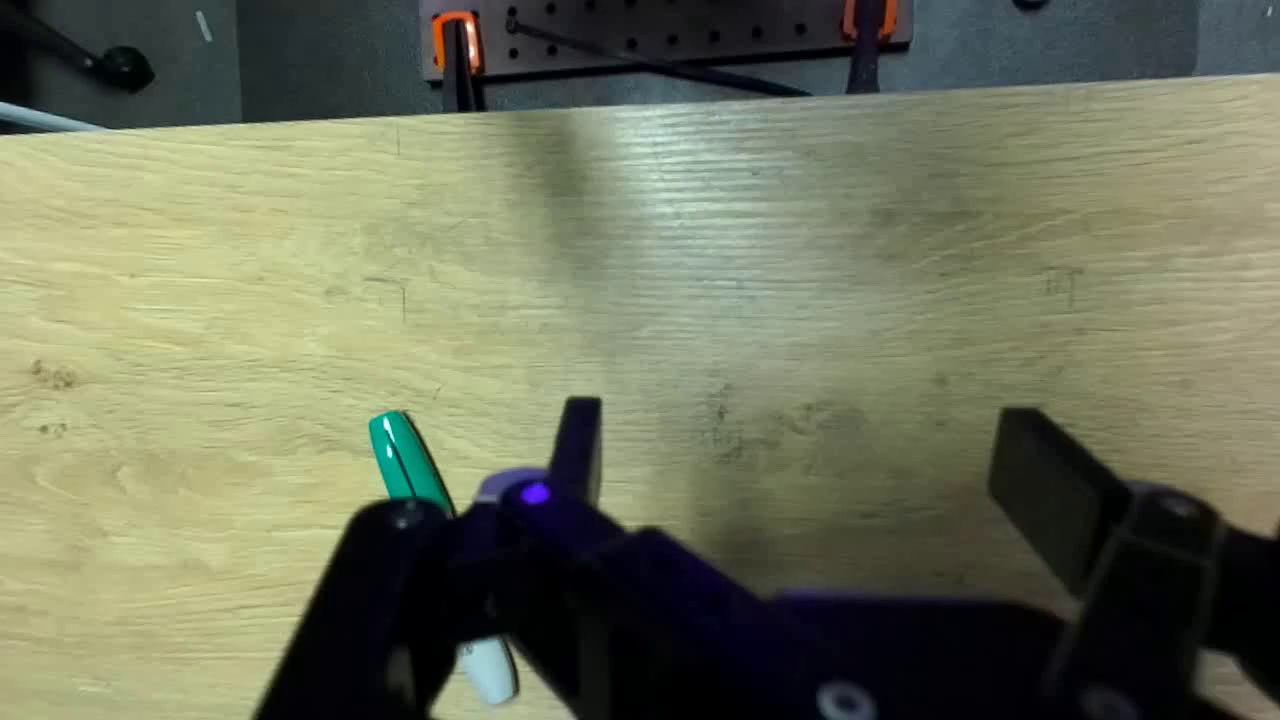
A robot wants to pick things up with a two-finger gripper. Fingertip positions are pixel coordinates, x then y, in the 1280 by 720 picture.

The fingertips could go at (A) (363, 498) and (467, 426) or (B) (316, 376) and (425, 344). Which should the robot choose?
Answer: A

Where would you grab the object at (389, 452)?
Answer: [[371, 467], [445, 434]]

